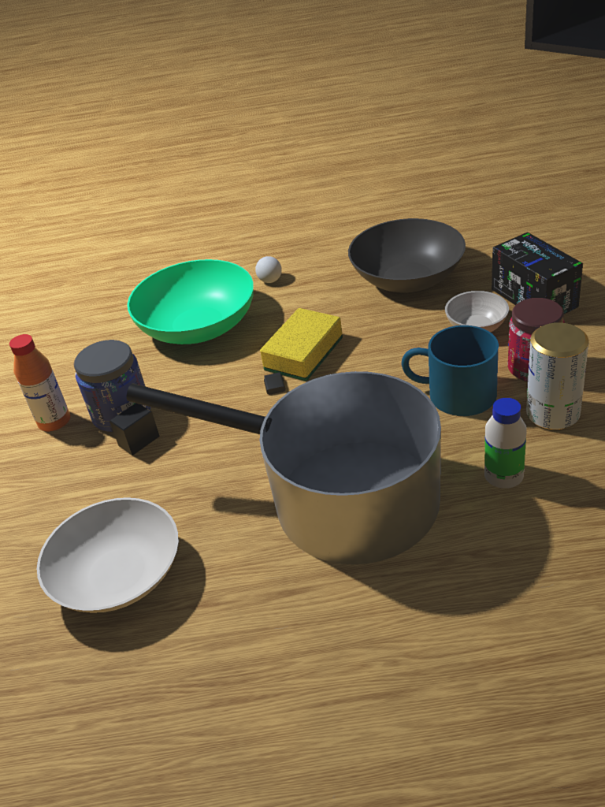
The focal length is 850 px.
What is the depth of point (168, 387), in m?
1.224
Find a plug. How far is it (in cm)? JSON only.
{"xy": [274, 383], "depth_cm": 118.5}
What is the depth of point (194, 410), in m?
0.981
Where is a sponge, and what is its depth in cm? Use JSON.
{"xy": [302, 343], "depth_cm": 120.0}
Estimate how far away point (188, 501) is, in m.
1.047
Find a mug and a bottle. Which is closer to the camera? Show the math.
Mug: at (459, 381), depth ≈ 106.5 cm
Bottle: at (505, 444), depth ≈ 95.4 cm
Comparison: 95.4 < 106.5
Closer: bottle
